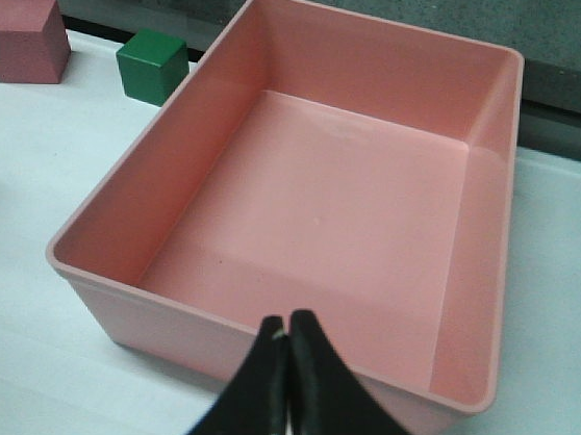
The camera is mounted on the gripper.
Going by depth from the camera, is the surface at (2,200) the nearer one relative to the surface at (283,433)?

no

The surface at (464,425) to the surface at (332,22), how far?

The surface at (464,425) and the surface at (332,22) sit about 13.4 in from each other.

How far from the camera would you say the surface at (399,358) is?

The range from the camera to the surface at (399,358) is 14.0 in.

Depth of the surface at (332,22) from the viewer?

The surface at (332,22) appears at a camera distance of 18.1 in.

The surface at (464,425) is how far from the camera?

Measured from the camera, the surface at (464,425) is 13.3 in away.

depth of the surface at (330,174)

The range from the camera to the surface at (330,174) is 18.3 in.

